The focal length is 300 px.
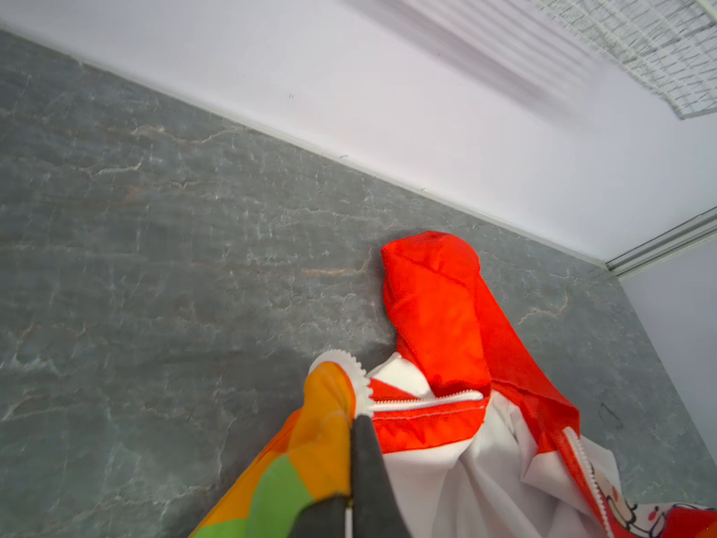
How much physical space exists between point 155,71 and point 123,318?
1.034 ft

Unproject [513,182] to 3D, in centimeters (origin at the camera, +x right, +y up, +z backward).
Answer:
(27.0, 14.2, -54.3)

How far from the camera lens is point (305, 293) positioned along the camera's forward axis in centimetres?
32.2

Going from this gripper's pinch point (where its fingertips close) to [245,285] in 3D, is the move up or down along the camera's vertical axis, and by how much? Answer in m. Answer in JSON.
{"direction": "up", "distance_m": 0.034}

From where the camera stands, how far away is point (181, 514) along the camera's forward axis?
198 mm

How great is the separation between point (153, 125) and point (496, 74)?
0.43 m

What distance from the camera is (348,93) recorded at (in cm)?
41.1

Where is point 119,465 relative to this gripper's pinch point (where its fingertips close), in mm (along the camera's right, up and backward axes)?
(-155, -74, -100)

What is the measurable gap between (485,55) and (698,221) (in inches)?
22.65

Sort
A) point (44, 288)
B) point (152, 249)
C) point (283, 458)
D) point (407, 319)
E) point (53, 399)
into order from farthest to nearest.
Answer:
point (407, 319) > point (152, 249) > point (44, 288) > point (53, 399) > point (283, 458)

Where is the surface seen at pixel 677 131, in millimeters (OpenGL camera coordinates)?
(479, 194, -477)

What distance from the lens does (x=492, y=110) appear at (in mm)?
441

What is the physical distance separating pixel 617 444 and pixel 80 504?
1.919 feet

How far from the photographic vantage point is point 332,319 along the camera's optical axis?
0.32m

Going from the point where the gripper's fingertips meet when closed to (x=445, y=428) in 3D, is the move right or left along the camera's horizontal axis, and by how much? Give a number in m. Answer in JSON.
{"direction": "right", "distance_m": 0.080}

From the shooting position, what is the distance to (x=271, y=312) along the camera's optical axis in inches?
11.60

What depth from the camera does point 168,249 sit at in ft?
0.91

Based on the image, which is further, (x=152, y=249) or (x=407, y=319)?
(x=407, y=319)

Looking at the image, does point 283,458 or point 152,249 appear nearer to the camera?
point 283,458

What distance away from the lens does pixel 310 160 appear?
0.43 meters

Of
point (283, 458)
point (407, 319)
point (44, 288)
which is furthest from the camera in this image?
point (407, 319)

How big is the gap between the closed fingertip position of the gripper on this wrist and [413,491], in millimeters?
188

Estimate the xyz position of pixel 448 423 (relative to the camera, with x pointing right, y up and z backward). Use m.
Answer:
(0.077, -0.125, -0.267)

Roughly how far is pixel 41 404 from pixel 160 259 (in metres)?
0.12

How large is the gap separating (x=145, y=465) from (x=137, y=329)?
0.306 feet

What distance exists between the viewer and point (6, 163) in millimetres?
248
